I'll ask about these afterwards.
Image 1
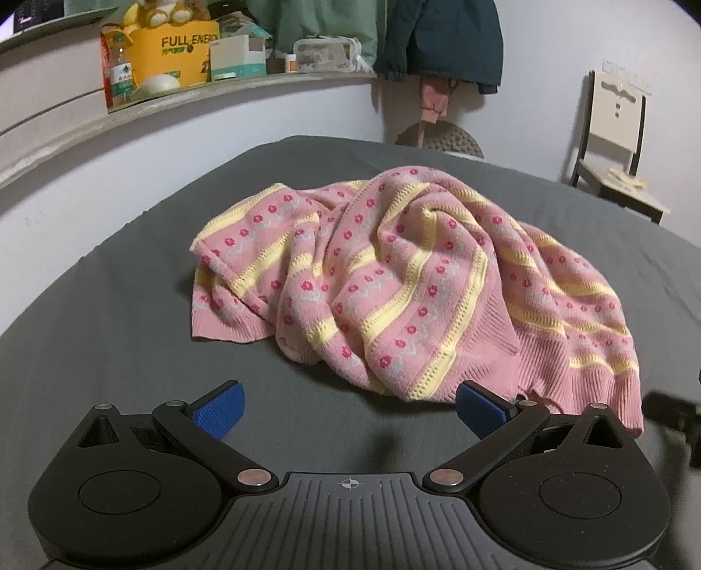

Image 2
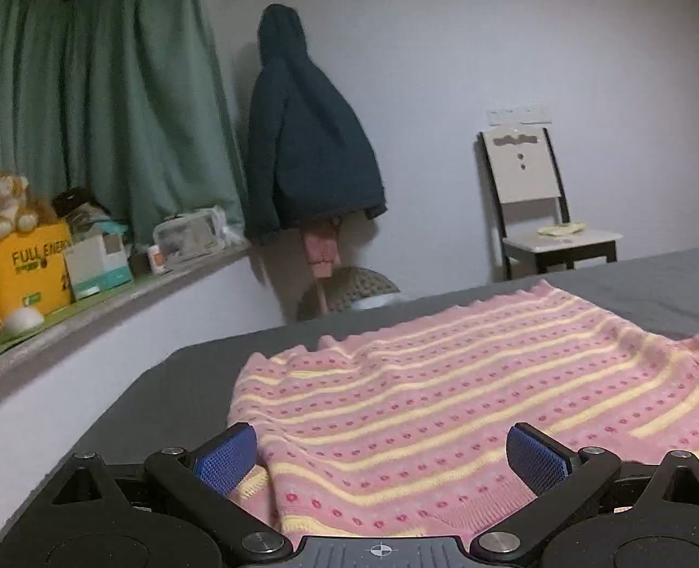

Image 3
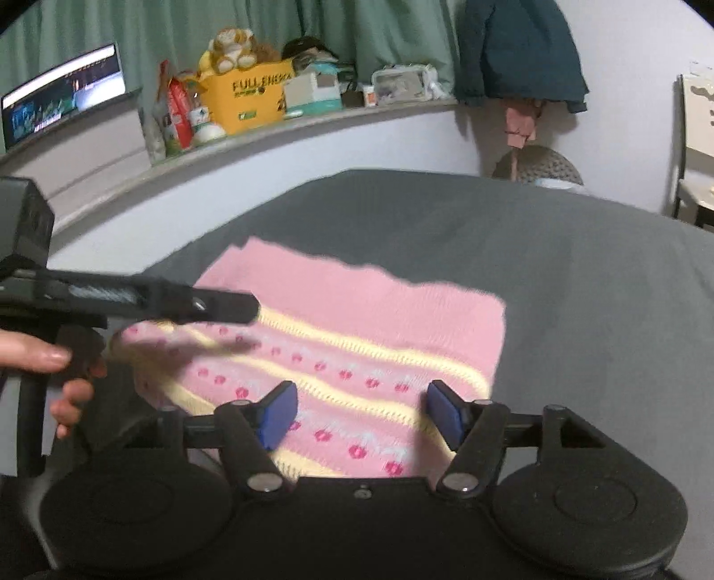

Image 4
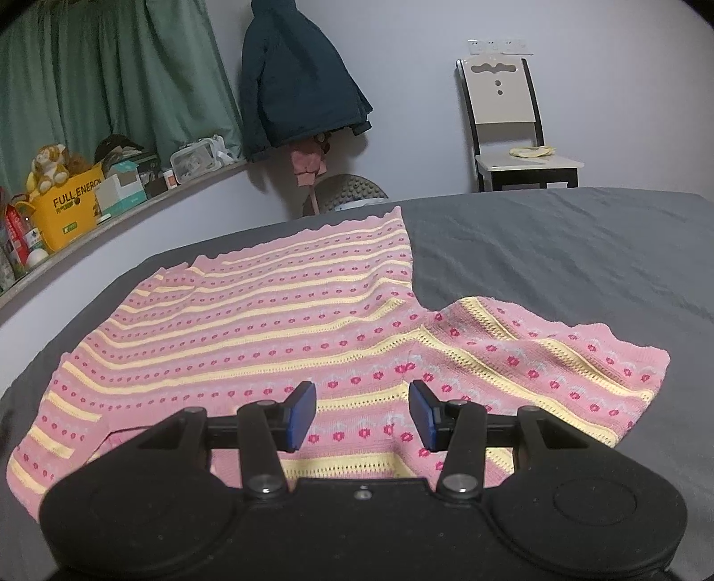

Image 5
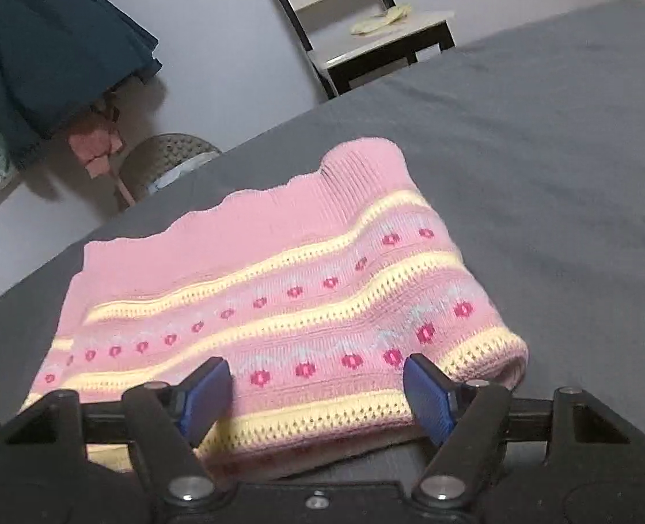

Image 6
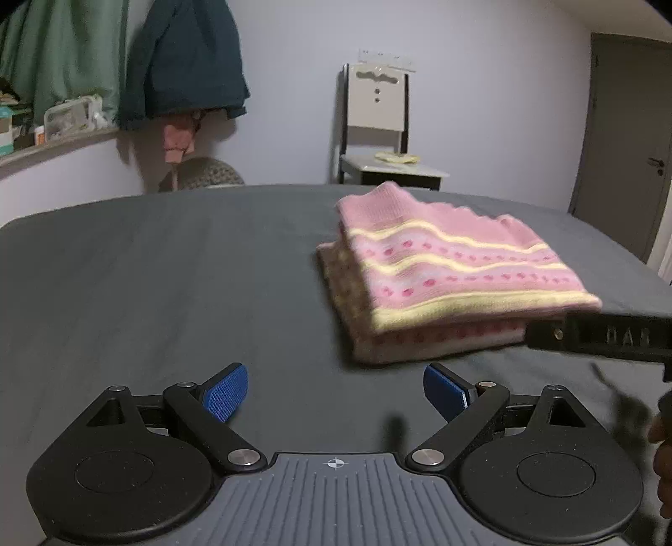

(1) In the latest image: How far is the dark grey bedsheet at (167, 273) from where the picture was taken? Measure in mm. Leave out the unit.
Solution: 273
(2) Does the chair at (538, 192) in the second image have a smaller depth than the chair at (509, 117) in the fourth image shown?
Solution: no
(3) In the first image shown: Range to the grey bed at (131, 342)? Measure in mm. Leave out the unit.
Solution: 210
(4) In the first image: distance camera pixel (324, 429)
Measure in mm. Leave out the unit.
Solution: 175
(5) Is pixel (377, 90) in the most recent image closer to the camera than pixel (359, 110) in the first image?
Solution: no
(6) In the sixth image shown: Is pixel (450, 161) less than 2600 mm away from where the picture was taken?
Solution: yes
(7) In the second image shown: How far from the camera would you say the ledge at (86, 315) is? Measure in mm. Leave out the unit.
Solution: 541
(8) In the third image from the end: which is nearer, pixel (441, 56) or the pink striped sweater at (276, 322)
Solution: pink striped sweater at (276, 322)
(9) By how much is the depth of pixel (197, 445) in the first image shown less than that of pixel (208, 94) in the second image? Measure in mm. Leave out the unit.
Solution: 1247
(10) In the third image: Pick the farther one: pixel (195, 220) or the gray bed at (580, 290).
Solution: pixel (195, 220)
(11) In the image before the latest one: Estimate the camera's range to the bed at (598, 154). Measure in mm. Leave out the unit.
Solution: 215
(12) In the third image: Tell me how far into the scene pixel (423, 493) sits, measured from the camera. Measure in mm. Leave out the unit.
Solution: 55
